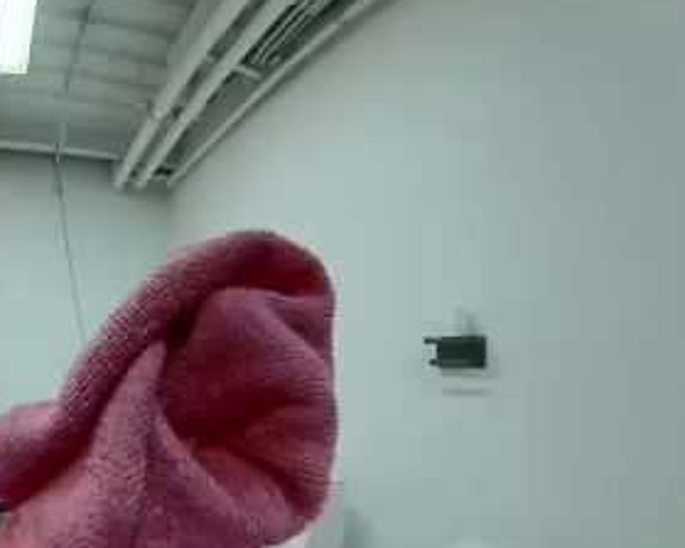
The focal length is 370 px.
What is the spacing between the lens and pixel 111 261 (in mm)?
2479

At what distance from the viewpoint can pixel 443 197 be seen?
1413mm

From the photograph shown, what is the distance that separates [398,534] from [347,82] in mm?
1875

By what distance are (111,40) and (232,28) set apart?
2.308 feet

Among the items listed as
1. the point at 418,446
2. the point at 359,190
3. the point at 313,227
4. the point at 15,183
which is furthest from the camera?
the point at 15,183

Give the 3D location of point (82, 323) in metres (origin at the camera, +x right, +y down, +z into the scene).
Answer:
(-1.805, 0.281, 2.197)

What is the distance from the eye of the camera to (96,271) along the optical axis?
7.787 feet

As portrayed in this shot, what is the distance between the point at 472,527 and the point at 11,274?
9.667 feet

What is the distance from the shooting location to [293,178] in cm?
193.3

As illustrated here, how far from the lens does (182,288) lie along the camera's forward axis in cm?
7.4

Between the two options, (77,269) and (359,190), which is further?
(77,269)

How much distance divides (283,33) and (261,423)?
7.025 feet

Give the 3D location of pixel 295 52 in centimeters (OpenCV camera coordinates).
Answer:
(-15.4, -109.6, 185.2)

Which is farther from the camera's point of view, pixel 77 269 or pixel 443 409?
pixel 77 269

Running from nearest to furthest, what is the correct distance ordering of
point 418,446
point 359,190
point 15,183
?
point 418,446
point 359,190
point 15,183

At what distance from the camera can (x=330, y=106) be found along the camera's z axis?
5.914 feet

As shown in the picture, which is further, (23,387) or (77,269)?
(77,269)

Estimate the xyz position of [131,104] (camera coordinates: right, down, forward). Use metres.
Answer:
(-1.366, -1.301, 2.375)

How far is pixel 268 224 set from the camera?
2.038 meters

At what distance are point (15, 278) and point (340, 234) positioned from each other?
2.169m

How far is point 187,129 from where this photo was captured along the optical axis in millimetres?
2856

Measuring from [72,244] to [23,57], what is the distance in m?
1.402

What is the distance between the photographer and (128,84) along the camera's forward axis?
218.6 centimetres
